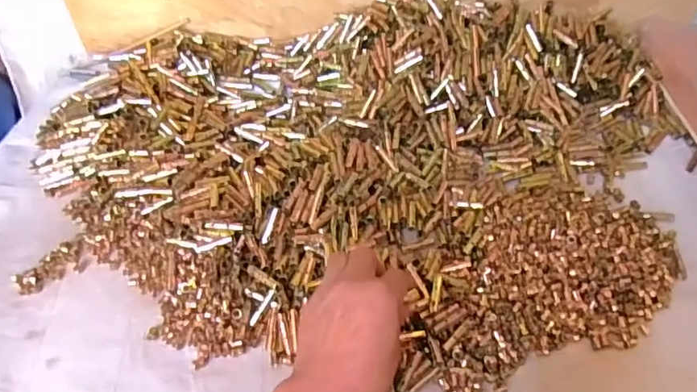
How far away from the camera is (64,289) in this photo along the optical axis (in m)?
0.570

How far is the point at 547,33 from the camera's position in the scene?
729 millimetres

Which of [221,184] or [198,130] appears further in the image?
[198,130]

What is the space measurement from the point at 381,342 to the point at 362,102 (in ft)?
1.225

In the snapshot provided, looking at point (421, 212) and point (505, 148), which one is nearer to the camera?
point (421, 212)

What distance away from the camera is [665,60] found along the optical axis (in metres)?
0.718

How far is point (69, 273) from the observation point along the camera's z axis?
0.580 meters

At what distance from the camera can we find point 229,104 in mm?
744

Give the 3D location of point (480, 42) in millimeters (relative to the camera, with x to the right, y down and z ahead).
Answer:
(179, -207, 702)

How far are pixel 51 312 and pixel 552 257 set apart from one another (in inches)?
20.30

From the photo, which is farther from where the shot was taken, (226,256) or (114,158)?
(114,158)

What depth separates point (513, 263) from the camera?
545mm

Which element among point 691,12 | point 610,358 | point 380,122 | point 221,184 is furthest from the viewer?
point 691,12

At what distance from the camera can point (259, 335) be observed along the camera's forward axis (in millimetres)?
513

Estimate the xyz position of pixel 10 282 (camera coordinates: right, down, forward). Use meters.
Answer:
(-0.347, 0.089, 0.569)

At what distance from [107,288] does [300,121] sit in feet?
1.019

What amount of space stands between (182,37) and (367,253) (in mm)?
477

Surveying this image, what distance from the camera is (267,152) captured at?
2.181 feet

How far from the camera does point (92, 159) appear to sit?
65.5cm

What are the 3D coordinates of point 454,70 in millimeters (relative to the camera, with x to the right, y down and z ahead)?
(140, -165, 687)

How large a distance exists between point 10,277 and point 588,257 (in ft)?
1.979

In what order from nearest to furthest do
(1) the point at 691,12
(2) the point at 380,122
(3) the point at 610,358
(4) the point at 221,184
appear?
(3) the point at 610,358, (4) the point at 221,184, (2) the point at 380,122, (1) the point at 691,12

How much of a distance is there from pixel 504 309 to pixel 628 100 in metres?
0.392
